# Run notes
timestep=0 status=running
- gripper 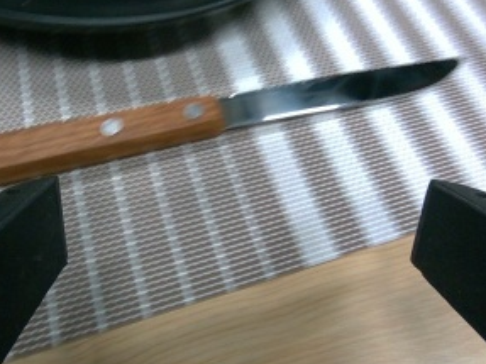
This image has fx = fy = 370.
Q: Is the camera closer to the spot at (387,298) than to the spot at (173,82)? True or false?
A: true
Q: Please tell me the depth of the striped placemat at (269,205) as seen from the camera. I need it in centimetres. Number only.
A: 12.3
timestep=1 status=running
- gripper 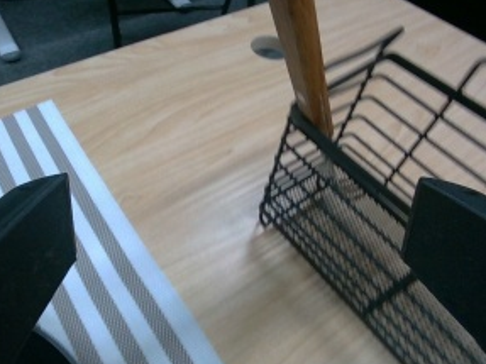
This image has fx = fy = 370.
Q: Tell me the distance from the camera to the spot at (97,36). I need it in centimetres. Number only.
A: 140.9
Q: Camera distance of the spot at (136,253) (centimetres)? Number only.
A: 25.8
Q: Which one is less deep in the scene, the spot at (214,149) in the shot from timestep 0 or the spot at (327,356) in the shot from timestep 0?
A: spot at (327,356) in the shot from timestep 0
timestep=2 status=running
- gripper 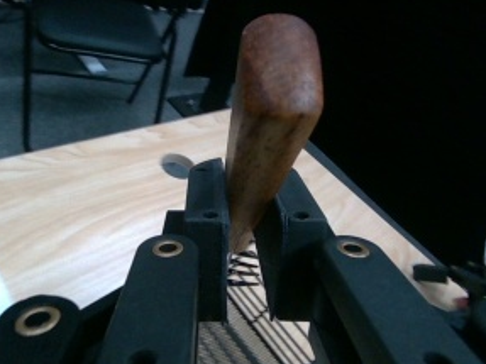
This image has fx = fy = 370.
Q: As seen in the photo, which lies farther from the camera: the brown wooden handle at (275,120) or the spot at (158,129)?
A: spot at (158,129)
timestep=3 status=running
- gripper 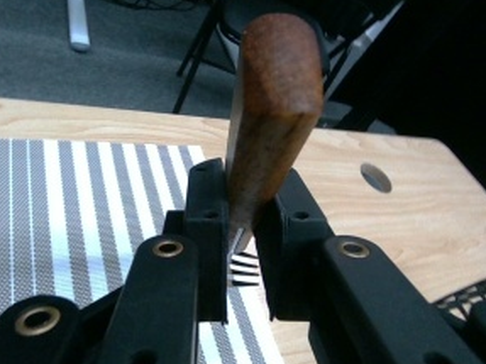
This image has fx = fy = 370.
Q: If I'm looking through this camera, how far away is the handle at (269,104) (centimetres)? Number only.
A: 5.6
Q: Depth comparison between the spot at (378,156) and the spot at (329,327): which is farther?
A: spot at (378,156)
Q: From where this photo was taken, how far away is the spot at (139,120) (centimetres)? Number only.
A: 36.2
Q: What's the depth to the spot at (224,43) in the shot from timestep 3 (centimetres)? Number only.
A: 179.9
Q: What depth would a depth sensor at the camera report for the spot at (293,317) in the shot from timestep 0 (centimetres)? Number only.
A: 11.0
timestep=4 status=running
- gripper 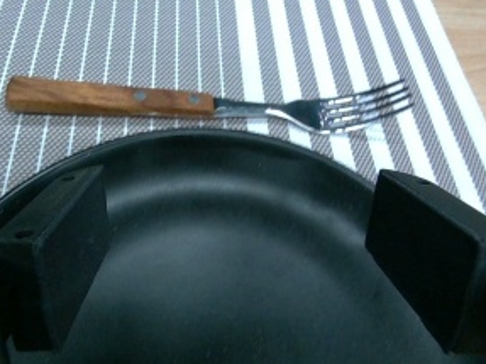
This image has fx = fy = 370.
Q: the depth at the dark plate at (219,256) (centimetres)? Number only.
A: 15.5
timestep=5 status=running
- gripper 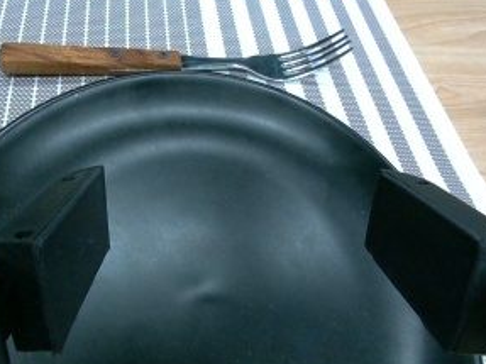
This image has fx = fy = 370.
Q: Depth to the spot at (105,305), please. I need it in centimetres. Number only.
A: 14.3
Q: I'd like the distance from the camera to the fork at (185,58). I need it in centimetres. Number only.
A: 21.9
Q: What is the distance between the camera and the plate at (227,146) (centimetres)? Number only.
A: 18.9
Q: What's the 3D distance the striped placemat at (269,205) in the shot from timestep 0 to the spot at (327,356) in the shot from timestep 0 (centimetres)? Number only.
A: 4.7
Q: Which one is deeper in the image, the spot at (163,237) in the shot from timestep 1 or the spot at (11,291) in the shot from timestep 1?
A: spot at (163,237) in the shot from timestep 1
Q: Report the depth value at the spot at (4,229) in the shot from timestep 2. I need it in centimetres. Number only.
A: 33.1
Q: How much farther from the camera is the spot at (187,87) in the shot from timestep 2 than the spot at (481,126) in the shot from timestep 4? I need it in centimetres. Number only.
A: 154.9
